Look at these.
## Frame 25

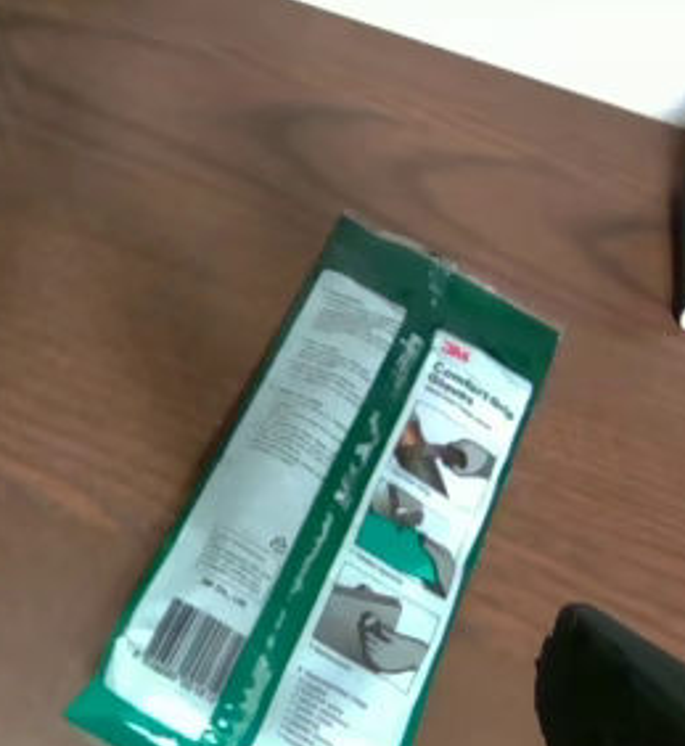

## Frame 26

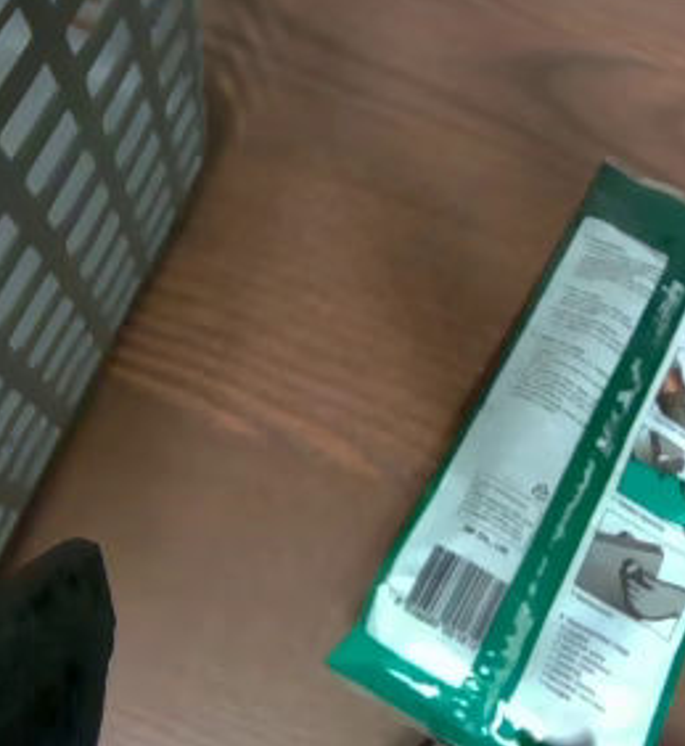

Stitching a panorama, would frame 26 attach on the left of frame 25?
yes
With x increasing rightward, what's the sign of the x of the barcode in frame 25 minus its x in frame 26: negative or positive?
negative
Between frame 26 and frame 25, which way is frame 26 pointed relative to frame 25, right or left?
left
